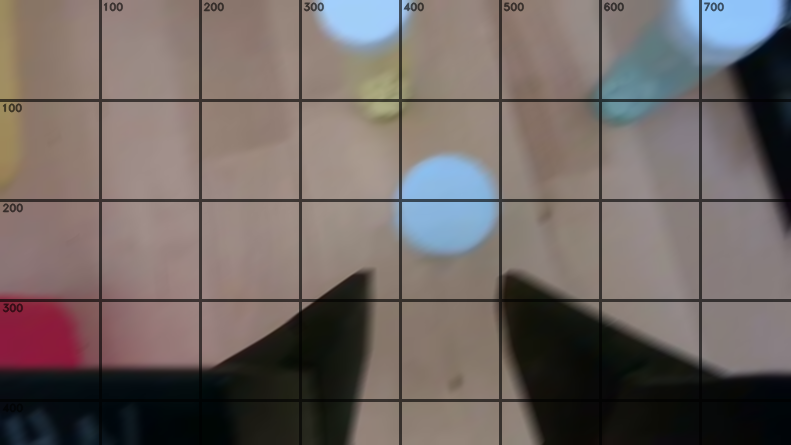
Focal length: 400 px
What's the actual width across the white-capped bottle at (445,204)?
Somewhere near 2.6 cm.
